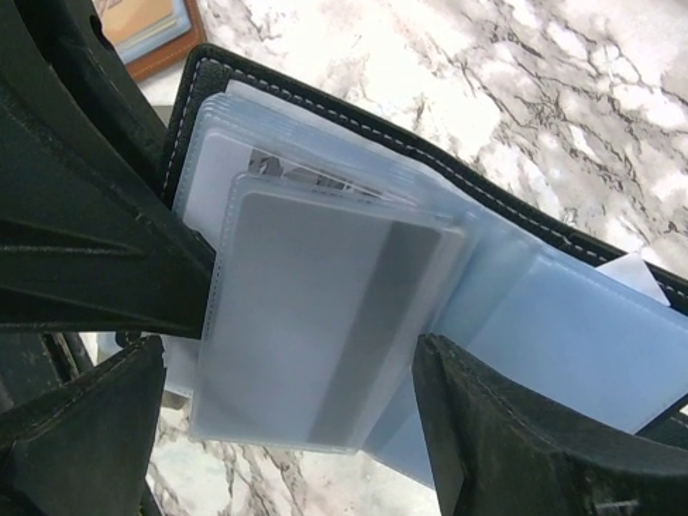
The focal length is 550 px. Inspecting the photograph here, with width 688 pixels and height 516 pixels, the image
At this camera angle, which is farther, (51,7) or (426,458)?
(426,458)

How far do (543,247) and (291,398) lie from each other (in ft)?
0.260

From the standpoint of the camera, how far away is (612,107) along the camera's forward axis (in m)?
0.265

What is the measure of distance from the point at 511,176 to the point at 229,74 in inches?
7.14

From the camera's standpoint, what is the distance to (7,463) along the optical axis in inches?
2.79

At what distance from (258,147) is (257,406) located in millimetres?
76

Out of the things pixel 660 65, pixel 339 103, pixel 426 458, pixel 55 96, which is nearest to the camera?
pixel 55 96

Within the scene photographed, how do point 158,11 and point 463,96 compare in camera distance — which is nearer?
point 463,96

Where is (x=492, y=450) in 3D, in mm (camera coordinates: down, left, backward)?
(32, -24, -91)

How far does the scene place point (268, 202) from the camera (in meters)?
0.123

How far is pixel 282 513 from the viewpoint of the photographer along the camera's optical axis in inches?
11.72

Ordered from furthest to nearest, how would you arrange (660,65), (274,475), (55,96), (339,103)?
(274,475), (660,65), (339,103), (55,96)

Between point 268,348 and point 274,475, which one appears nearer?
point 268,348

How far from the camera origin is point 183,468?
31.3 centimetres

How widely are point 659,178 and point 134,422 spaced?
247 mm

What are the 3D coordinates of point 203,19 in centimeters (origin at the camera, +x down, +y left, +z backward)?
(-13.8, 8.2, -31.9)

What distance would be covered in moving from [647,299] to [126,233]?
0.123 m

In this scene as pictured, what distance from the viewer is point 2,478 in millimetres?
70

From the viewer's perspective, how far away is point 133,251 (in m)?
0.131

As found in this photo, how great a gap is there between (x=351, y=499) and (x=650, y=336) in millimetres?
203

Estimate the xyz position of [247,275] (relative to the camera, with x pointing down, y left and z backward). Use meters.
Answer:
(0.004, 0.023, -0.132)

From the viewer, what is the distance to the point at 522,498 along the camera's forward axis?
7.8 centimetres

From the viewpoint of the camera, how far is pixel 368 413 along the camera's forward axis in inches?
6.49
